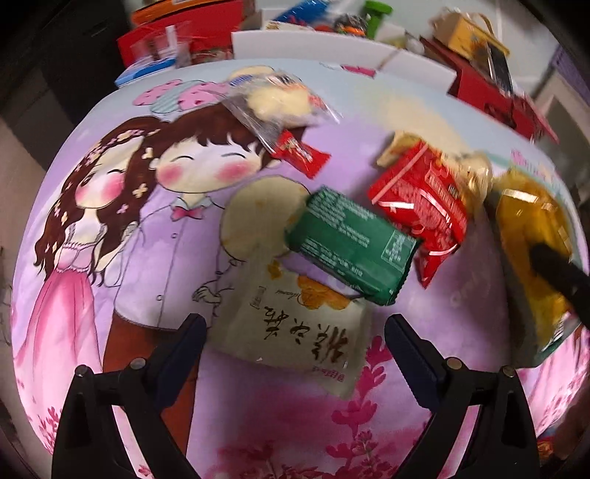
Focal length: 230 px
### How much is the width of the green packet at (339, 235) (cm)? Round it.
It's about 4 centimetres across.

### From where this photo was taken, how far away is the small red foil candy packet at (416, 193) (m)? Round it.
That's 0.12 metres.

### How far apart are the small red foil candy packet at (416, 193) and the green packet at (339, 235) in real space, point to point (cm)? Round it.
Straight line: 6 centimetres.

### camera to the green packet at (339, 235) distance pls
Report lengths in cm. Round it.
I'd say 13 centimetres.

